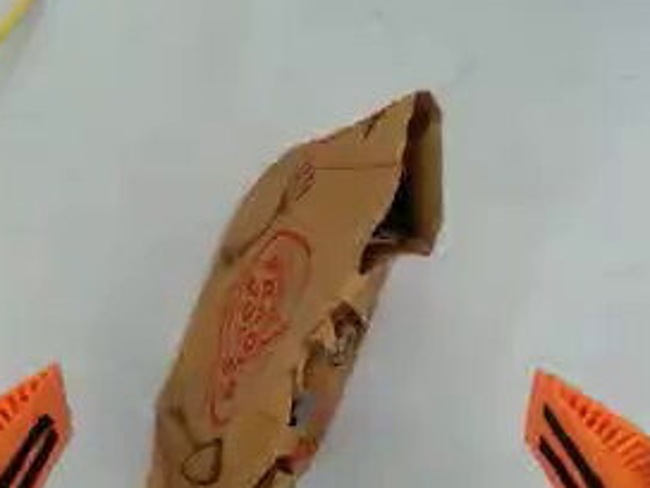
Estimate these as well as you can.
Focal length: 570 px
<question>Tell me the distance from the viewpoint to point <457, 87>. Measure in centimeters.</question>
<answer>70.3</answer>
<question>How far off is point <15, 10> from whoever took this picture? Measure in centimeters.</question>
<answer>70.6</answer>
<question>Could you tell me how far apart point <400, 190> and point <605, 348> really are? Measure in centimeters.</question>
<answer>43.0</answer>
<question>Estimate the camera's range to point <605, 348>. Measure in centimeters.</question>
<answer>68.2</answer>
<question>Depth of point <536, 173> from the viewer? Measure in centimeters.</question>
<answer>69.6</answer>
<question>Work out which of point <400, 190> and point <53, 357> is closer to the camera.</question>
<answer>point <400, 190></answer>
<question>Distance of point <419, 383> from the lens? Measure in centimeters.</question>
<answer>67.5</answer>
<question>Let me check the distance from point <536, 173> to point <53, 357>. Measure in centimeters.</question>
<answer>62.0</answer>
